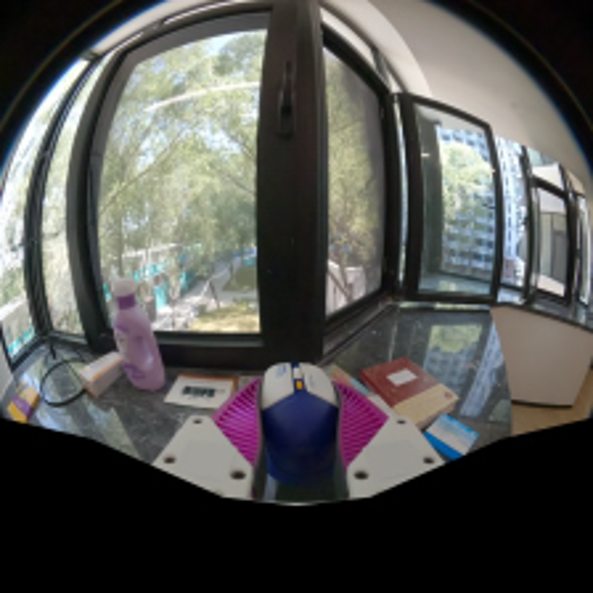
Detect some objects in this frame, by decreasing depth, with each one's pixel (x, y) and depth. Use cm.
- white card: [403, 377], 47.9 cm
- red book: [401, 379], 47.1 cm
- white card: [191, 390], 47.0 cm
- purple plastic bottle: [133, 334], 40.8 cm
- blue and white box: [446, 435], 28.8 cm

